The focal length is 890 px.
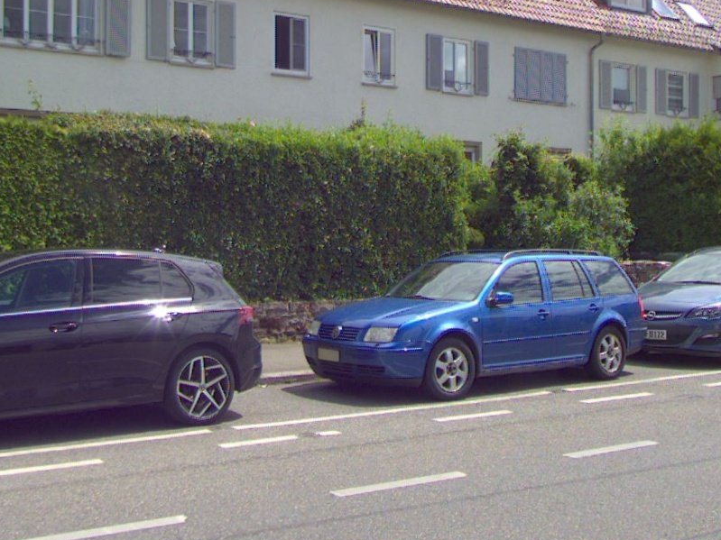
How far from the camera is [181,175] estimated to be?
37.9ft

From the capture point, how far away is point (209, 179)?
11.8m

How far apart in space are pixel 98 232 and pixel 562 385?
5731 millimetres

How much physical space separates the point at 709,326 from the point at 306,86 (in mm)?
13536

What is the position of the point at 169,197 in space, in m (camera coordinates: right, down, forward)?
(-2.53, -0.91, 11.47)

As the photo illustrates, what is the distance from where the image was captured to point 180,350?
7.37 metres

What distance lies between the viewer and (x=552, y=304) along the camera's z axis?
10091mm

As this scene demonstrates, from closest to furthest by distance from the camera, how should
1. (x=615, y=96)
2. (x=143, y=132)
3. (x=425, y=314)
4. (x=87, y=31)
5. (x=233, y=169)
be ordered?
1. (x=425, y=314)
2. (x=143, y=132)
3. (x=233, y=169)
4. (x=87, y=31)
5. (x=615, y=96)

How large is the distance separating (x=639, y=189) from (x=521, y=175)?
2.88 meters

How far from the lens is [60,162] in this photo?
1060cm

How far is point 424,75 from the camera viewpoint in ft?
82.3

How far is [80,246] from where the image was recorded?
1071cm

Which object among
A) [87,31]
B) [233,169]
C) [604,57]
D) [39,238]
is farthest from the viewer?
[604,57]

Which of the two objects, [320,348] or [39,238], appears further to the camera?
[39,238]

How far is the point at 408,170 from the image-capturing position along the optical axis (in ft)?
45.7

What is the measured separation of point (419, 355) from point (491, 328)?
1022 millimetres

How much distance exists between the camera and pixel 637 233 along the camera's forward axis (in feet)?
65.2

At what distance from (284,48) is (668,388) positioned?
15365 mm

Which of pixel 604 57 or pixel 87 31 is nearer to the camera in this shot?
pixel 87 31

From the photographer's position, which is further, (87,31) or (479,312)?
(87,31)

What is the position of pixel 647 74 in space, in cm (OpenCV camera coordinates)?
(963, -640, 3108)

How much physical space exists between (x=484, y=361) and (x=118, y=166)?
5.09 m

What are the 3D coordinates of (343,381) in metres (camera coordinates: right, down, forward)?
(-0.21, 1.15, 9.66)
